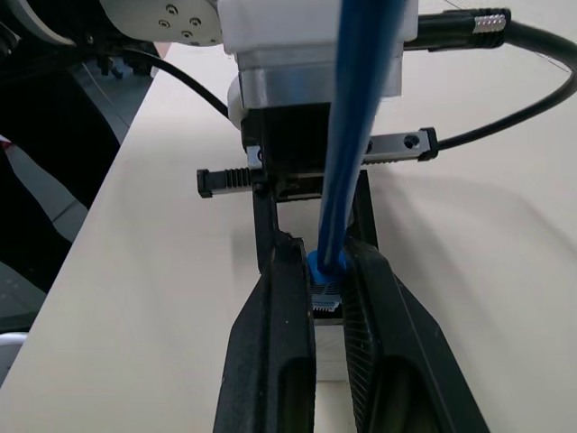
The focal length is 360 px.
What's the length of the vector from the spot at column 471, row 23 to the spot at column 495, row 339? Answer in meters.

My estimate is 0.127m.

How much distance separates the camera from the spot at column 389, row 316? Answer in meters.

0.065m, roughly.

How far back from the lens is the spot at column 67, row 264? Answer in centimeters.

Estimated at 20.6cm.

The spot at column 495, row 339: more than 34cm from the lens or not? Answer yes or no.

No.

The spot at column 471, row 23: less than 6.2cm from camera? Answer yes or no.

No.

